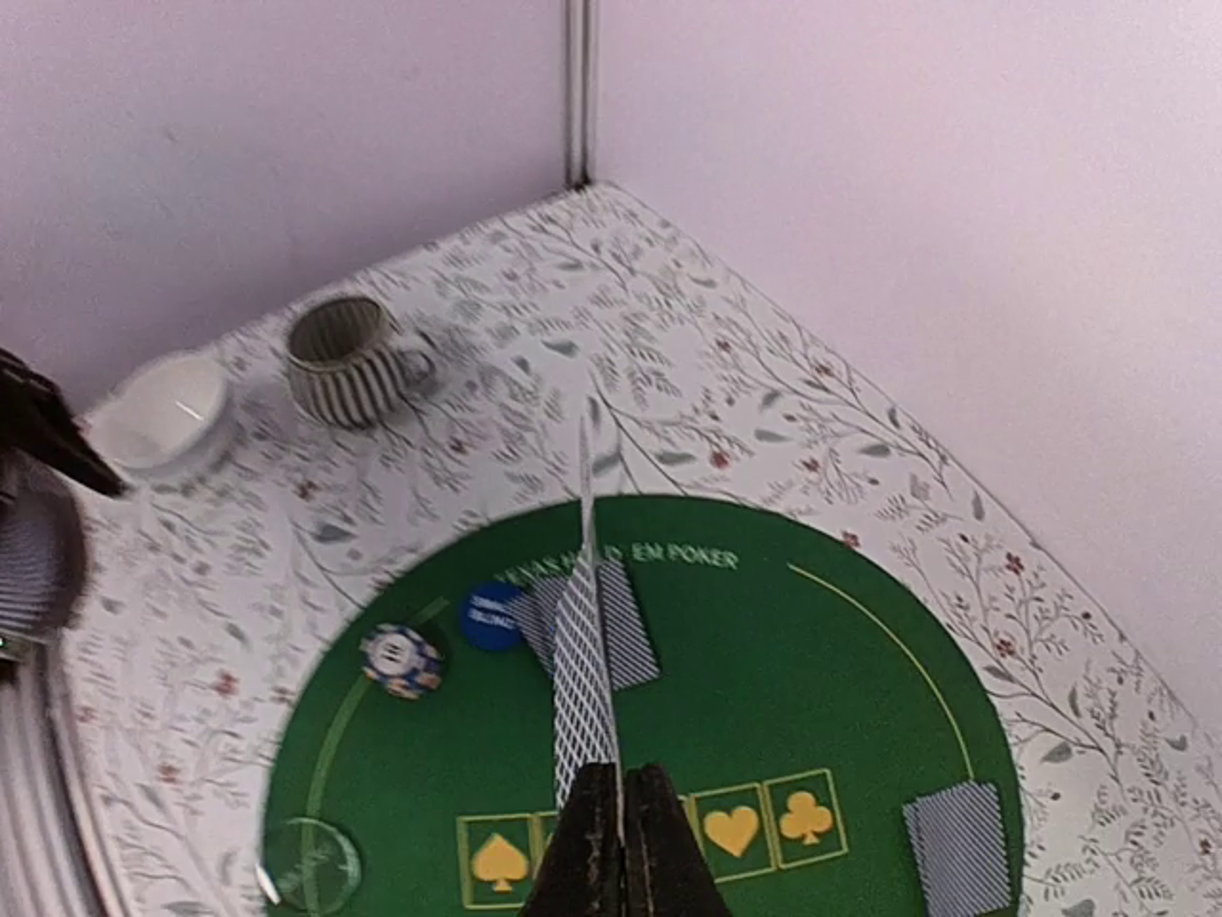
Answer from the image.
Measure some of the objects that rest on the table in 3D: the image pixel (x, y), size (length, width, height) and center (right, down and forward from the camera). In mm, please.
1. striped mug: [348, 362], [113, 100, 77], [-199, -74, 494] mm

